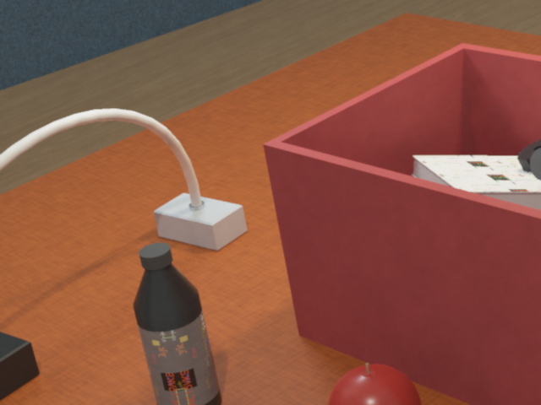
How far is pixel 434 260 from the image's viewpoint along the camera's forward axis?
49.63 inches

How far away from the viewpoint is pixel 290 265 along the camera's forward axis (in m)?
1.435

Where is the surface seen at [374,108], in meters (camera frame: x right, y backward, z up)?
(0.107, -1.462, 0.098)

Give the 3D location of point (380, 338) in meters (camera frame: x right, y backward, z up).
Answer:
(0.107, -1.370, -0.133)

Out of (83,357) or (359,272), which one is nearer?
(359,272)

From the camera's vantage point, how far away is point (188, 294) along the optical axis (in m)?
1.323

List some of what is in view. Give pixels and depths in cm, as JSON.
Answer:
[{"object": "bottle", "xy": [174, 332], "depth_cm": 131.9}]

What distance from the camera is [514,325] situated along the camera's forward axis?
1.216 meters

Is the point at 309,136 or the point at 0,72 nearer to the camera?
the point at 309,136

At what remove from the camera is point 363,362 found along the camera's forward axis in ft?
4.614

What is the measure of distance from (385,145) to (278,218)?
5.99 inches

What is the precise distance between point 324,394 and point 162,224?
0.444 meters

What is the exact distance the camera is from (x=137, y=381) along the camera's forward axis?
56.97 inches

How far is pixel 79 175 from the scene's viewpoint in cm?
198.3

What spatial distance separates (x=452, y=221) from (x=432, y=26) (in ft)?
3.723

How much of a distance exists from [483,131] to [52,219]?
24.01 inches

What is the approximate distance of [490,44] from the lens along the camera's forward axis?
218.4cm

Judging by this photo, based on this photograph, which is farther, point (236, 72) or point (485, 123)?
point (236, 72)
